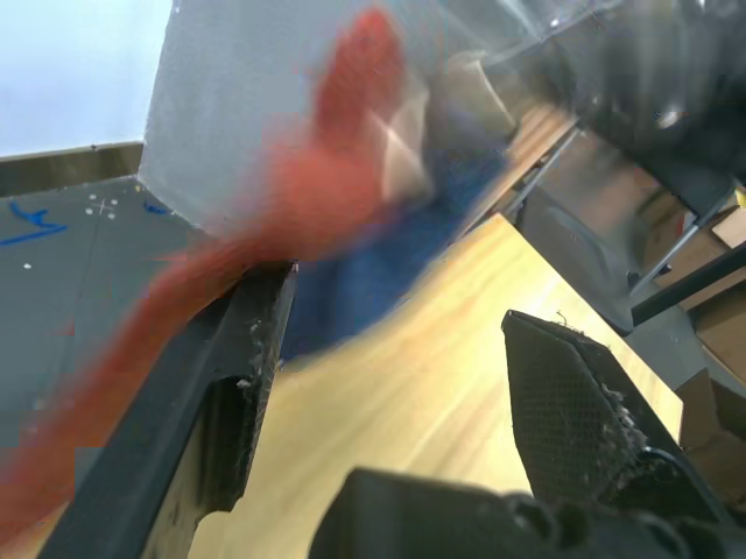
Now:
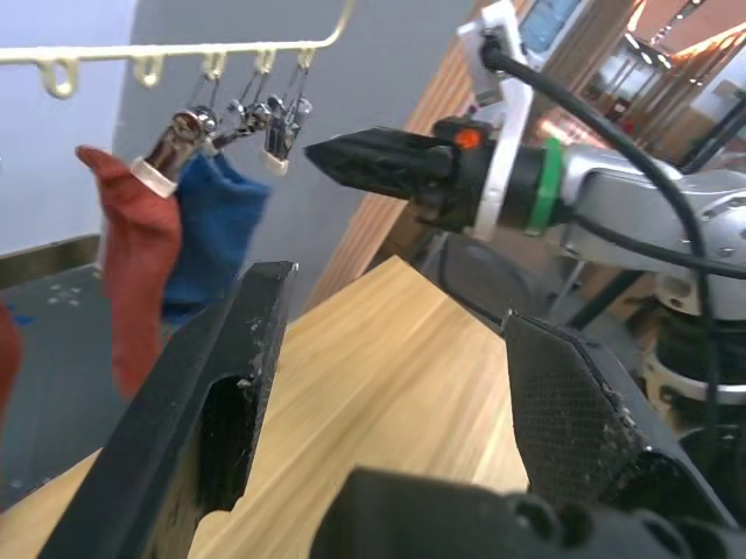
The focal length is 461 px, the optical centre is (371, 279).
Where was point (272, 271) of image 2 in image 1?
on the gripper
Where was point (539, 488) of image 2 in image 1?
on the gripper
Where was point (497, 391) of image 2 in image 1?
hidden
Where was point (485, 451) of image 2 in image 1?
hidden
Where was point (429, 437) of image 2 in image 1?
hidden
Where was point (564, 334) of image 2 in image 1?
on the gripper
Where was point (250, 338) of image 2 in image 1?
on the gripper
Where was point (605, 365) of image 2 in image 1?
on the gripper
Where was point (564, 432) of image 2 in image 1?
on the gripper
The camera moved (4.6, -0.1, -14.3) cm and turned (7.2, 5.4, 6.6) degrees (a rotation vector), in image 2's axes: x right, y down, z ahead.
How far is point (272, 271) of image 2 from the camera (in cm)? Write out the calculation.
Same point in image 1: it moves with the camera, so can't triangulate
Depth ≈ 8.4 cm
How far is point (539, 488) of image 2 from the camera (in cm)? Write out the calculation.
Same point in image 1: it moves with the camera, so can't triangulate
Depth ≈ 7.8 cm
